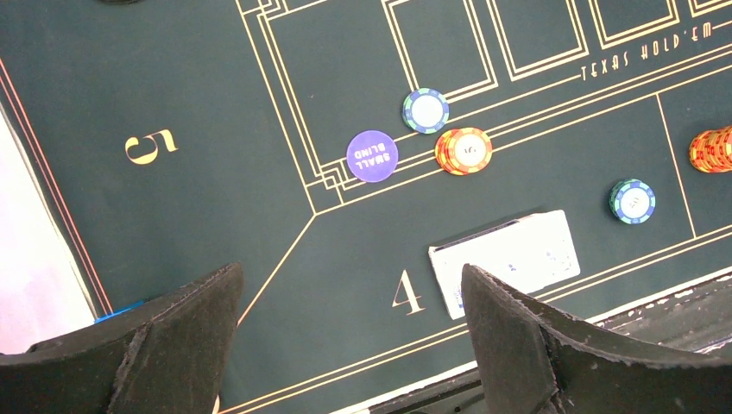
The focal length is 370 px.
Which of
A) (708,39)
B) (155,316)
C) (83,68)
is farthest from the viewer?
(708,39)

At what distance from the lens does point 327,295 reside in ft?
1.167

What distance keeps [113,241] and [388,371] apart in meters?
0.290

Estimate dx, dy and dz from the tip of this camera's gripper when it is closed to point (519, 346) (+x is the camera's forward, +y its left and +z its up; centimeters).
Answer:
(-5.5, -4.5, -1.0)

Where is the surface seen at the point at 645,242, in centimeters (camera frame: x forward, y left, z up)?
(36.5, -27.2, -3.2)

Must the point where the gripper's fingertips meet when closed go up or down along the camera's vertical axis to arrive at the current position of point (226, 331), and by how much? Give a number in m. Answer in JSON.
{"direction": "down", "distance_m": 0.019}

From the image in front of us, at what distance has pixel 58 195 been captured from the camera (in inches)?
13.23

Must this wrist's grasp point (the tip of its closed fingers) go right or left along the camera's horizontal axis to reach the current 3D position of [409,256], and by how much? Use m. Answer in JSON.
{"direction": "right", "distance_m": 0.044}

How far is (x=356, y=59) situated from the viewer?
1.106 ft

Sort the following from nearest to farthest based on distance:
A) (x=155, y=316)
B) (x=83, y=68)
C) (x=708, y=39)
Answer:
(x=155, y=316) → (x=83, y=68) → (x=708, y=39)

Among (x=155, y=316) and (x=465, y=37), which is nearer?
(x=155, y=316)

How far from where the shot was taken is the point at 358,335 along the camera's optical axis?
1.183 feet

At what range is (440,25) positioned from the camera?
13.30 inches

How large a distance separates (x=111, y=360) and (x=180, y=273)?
12.11 inches

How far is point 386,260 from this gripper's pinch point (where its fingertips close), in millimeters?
209

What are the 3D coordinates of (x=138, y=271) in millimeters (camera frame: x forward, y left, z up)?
(345, 219, -57)

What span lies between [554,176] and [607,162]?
0.054 metres

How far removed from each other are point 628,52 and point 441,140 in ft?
0.651

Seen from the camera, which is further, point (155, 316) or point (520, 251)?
point (520, 251)

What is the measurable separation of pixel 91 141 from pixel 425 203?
31.1 cm

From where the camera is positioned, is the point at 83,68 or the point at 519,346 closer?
the point at 519,346

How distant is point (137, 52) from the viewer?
32.8 cm

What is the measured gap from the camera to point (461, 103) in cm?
34.5

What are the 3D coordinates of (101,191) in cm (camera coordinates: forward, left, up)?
(33.7, 24.9, 1.7)

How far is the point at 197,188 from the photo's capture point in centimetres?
34.1

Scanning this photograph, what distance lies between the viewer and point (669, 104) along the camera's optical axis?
0.354 meters

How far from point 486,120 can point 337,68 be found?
14.7cm
